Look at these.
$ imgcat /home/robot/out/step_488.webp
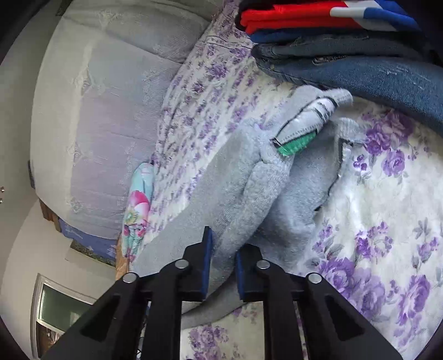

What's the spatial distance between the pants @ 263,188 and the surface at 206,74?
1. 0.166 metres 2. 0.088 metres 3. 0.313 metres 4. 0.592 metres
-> 4. 0.592 metres
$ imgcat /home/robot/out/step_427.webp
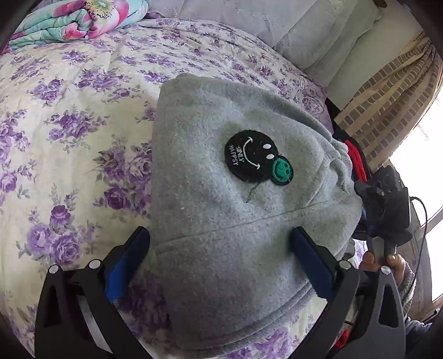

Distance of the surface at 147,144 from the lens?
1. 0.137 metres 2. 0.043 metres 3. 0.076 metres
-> 1. 0.137 metres
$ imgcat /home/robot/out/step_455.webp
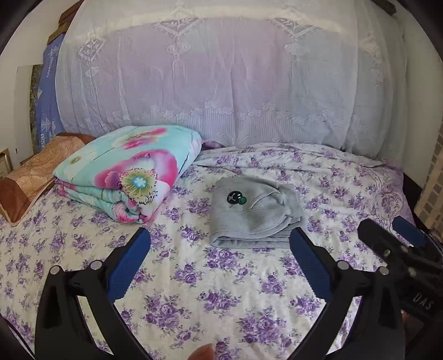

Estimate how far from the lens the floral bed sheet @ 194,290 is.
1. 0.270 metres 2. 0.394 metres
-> 1. 0.270 metres
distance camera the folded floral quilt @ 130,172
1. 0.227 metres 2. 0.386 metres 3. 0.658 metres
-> 2. 0.386 metres
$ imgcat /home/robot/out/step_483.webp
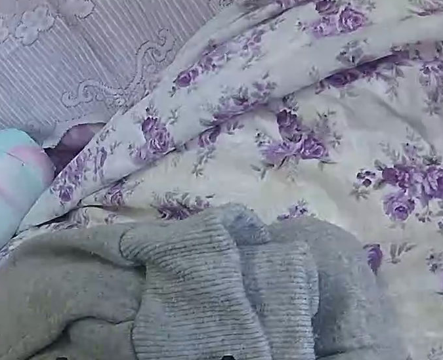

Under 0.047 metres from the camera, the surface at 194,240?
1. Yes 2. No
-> 2. No
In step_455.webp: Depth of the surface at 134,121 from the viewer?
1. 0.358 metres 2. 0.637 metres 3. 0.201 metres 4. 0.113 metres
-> 2. 0.637 metres
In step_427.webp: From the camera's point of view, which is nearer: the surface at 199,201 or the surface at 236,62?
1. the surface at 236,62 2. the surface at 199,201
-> 2. the surface at 199,201
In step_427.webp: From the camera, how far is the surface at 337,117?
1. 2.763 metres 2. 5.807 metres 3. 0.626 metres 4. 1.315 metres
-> 3. 0.626 metres
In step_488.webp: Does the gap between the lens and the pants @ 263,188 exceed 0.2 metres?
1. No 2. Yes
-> 1. No
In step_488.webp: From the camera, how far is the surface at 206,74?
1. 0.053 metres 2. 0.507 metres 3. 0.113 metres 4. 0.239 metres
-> 2. 0.507 metres
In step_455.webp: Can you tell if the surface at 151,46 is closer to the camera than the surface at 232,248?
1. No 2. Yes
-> 1. No
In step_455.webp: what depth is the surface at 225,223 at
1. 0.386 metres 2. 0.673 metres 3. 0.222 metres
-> 1. 0.386 metres
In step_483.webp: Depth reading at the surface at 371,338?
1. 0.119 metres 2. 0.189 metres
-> 1. 0.119 metres
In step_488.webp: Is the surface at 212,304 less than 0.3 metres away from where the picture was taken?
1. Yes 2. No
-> 1. Yes
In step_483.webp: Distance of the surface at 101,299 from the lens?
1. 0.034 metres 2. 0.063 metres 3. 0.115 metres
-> 3. 0.115 metres
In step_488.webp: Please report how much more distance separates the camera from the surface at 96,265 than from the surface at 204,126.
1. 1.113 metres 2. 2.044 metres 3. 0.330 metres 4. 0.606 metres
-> 1. 1.113 metres
